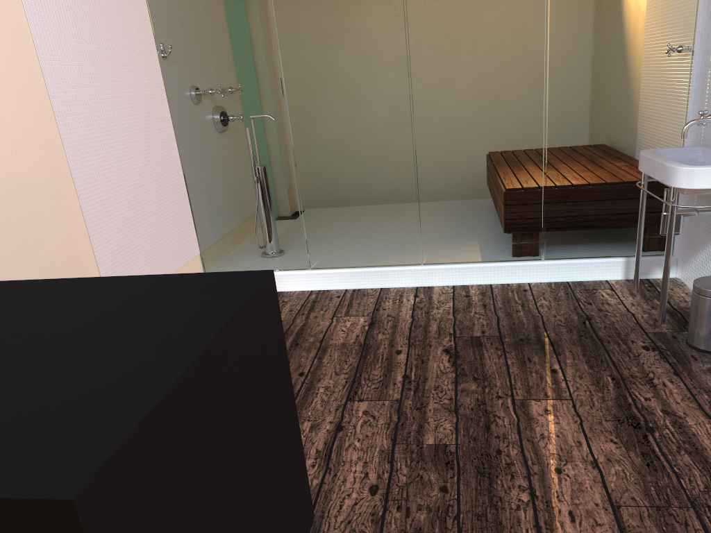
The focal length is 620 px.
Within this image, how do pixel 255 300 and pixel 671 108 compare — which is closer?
pixel 255 300

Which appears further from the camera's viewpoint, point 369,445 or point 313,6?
point 313,6

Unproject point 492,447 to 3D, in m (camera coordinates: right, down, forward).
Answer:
(0.46, 0.52, 2.06)

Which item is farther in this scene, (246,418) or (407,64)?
(407,64)

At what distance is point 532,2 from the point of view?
3.05m

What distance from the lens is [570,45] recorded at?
3083 mm

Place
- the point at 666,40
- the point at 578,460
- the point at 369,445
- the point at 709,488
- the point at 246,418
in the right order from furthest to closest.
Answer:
the point at 666,40 → the point at 369,445 → the point at 578,460 → the point at 709,488 → the point at 246,418

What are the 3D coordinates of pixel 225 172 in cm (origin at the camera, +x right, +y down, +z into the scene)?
(-75, -69, 356)

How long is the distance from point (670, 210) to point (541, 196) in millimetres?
871

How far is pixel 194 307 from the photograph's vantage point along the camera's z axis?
50.5 inches

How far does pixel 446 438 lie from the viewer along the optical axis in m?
2.13

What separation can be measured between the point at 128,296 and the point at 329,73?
226 centimetres

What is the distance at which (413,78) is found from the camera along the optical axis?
324cm

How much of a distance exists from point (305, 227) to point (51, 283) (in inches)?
84.8

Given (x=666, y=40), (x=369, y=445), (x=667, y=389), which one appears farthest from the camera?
(x=666, y=40)

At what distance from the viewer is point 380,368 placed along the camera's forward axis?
105 inches

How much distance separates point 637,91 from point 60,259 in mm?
2824

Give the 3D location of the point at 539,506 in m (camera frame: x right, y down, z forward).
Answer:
(0.53, 0.62, 1.77)

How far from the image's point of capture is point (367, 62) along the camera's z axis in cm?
325

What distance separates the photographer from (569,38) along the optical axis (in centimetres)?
307

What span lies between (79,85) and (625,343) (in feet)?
8.59

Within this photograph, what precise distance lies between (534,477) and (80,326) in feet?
4.53

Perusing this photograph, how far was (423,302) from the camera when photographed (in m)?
3.39
